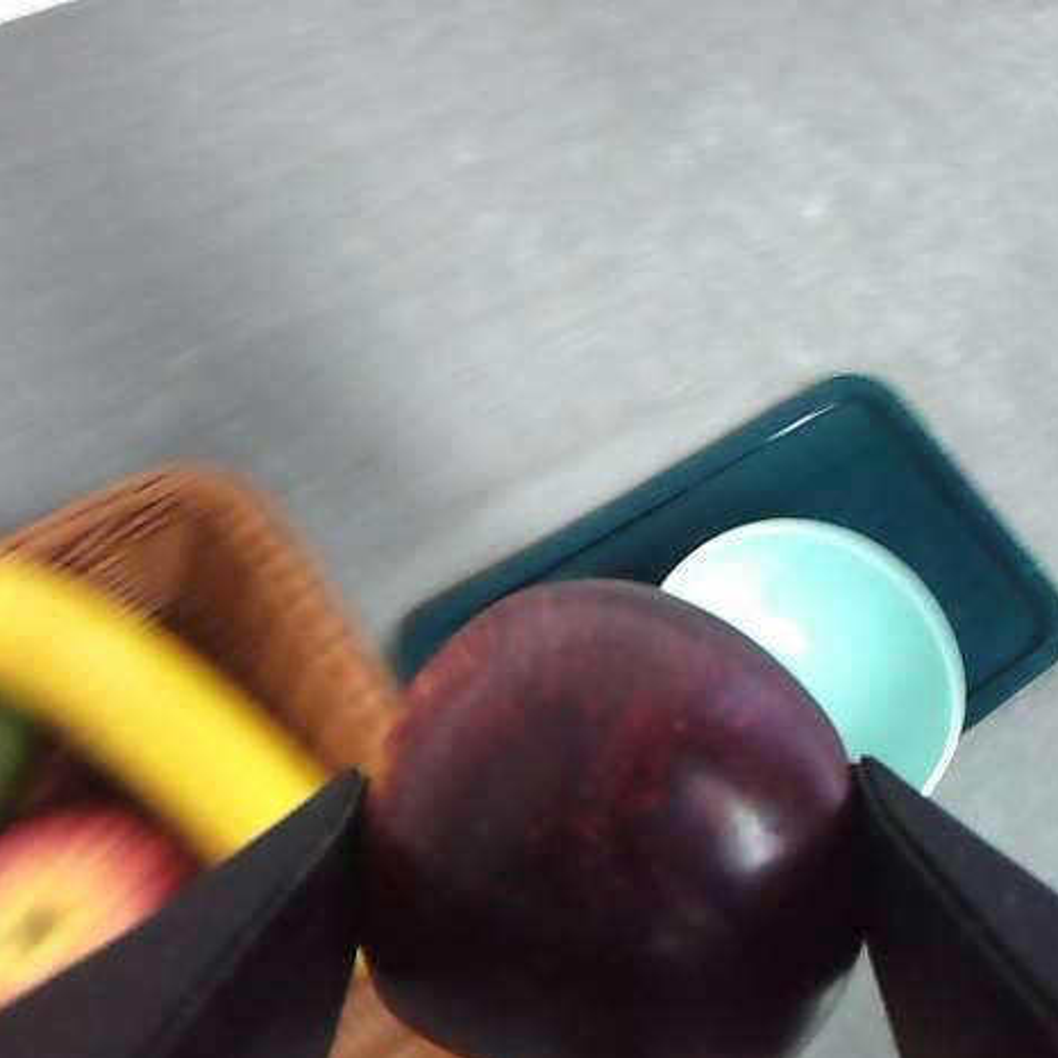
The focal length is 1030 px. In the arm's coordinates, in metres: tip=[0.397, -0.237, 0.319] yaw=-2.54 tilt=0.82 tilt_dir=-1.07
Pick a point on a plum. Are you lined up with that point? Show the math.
Plum: at (609, 857)
Where the gripper would land, going straight down: (622, 793)
Offset right in the image ≈ -0.004 m
Offset up in the image ≈ -0.012 m
Image right, in the arm's axes = (cos(yaw), sin(yaw)) = (cos(-2.54), sin(-2.54)) = (-0.824, -0.566)
Image up, in the arm's axes = (-sin(yaw), cos(yaw)) = (0.566, -0.824)
Move = offset right × image right + offset up × image up = -0.004 × (-0.824, -0.566) + (-0.012) × (0.566, -0.824) = (-0.003, 0.012) m
Target = tip + move = (0.397, -0.237) + (-0.003, 0.012) = (0.394, -0.225) m
Distance to move = √((-0.003)² + 0.012²) = 0.012 m
Lined up (within 0.02 m)? 0.012 < 0.02, so yes
